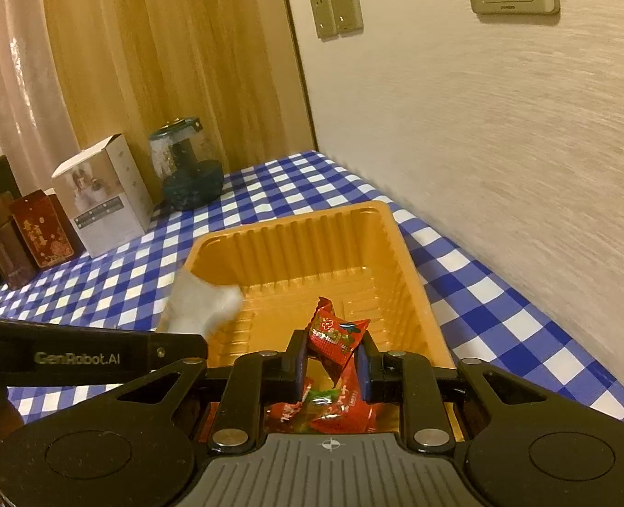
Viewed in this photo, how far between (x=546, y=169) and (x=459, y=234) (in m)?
0.16

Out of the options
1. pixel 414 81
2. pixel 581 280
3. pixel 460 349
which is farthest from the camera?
pixel 414 81

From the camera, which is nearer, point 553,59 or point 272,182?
point 553,59

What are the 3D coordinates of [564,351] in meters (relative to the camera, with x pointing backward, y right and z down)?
(-0.217, 0.205, 0.080)

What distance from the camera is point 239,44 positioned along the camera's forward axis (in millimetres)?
601

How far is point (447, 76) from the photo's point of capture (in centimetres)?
27.9

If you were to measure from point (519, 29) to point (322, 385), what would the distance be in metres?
0.31

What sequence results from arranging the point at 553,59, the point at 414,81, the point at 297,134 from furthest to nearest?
the point at 297,134
the point at 414,81
the point at 553,59

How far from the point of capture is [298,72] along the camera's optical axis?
66.8cm

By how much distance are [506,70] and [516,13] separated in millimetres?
50

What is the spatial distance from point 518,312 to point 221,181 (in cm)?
55.1

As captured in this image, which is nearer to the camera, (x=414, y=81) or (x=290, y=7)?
(x=414, y=81)

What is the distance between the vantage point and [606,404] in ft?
0.54

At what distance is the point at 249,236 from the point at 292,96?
1.496 ft

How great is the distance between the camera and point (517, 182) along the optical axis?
0.25m

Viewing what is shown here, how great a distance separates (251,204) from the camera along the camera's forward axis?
0.58 metres

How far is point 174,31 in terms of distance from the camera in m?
0.54

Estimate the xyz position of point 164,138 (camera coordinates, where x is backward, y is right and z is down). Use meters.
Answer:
(-0.544, -0.262, -0.202)

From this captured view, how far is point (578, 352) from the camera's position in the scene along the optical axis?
0.21 m

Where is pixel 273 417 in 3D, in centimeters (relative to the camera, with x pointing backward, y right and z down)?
(-22.8, -2.9, 11.8)

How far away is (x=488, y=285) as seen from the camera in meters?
0.30

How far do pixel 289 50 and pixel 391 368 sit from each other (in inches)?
28.25

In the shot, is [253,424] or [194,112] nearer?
[253,424]
